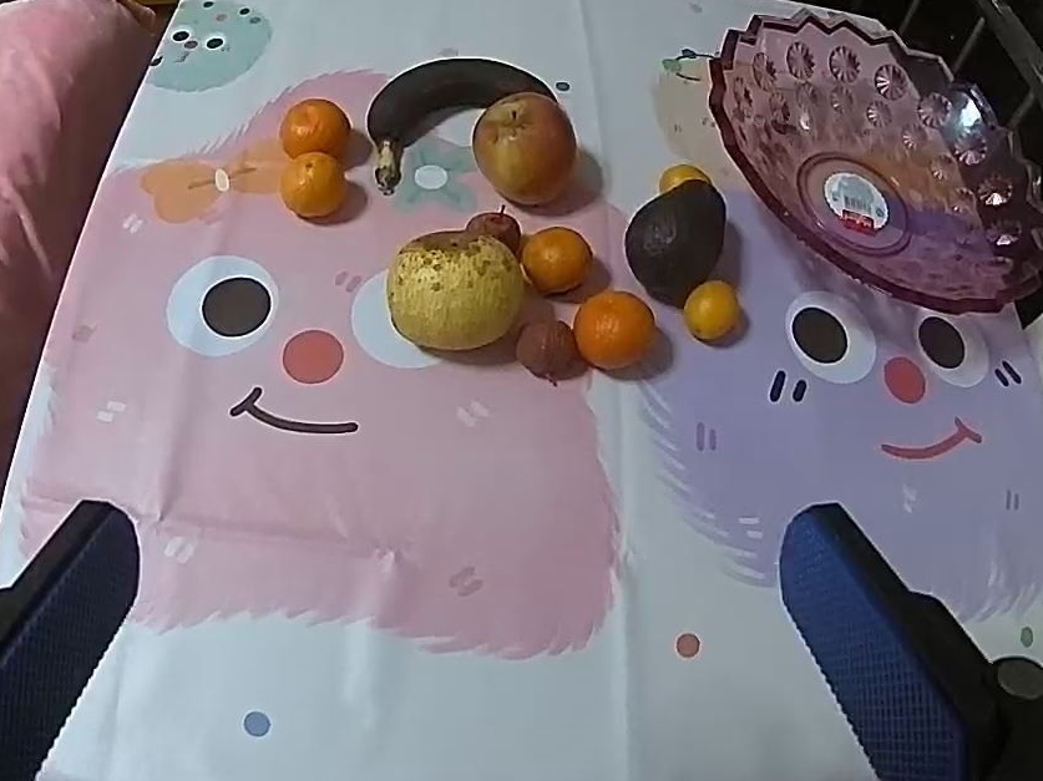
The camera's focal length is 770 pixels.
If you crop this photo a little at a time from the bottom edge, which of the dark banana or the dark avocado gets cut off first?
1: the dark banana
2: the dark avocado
2
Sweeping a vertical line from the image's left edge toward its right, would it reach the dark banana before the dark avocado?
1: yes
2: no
1
